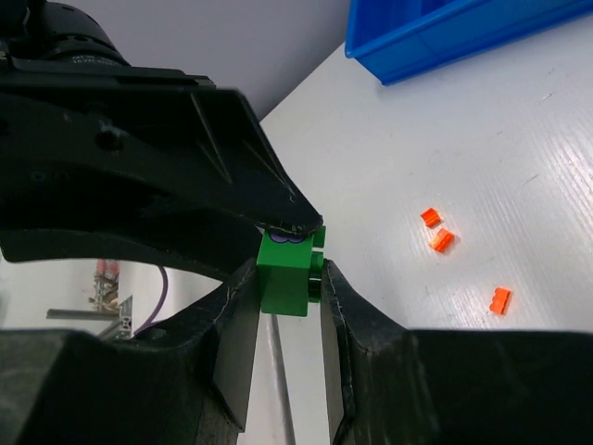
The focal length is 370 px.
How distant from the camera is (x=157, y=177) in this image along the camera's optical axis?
0.426 feet

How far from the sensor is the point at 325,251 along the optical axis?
0.519m

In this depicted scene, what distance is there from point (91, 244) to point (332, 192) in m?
0.408

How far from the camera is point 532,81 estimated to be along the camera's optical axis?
0.375 m

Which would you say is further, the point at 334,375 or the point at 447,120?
the point at 447,120

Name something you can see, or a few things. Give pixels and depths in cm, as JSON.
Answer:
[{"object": "brick", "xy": [289, 271], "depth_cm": 13.0}]

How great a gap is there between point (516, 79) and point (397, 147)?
150 millimetres

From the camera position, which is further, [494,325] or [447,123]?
[447,123]

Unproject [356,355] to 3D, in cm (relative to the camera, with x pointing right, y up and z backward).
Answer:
(0.7, -1.9, -5.1)

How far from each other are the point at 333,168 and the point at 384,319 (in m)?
0.476

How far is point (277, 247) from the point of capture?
13.6 centimetres

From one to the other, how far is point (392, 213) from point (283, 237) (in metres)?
0.339

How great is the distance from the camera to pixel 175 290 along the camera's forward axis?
805 millimetres

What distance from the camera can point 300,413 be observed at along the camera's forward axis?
0.478m

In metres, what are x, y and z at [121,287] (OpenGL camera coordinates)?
(-0.510, -0.188, -1.014)

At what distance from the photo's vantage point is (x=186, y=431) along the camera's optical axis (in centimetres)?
6.7

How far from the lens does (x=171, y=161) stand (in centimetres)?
13.1

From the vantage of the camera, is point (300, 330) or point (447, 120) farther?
point (300, 330)
